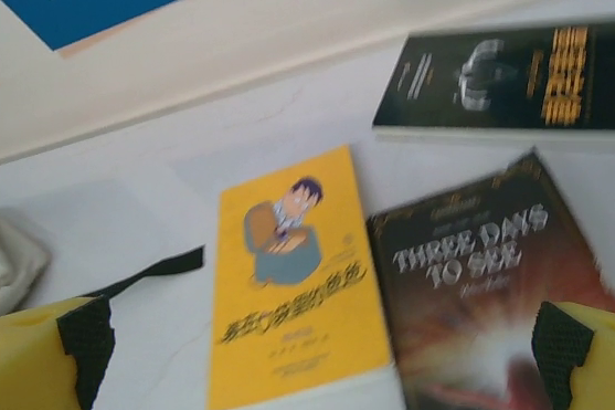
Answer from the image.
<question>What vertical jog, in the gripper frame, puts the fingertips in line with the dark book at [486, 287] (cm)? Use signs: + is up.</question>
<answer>-13.5</answer>
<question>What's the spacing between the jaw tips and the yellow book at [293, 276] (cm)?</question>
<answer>26.6</answer>
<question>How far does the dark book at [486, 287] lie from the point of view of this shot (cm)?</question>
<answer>29.5</answer>
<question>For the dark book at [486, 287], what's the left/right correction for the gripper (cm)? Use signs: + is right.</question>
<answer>11.3</answer>
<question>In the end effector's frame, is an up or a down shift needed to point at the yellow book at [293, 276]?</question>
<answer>down</answer>
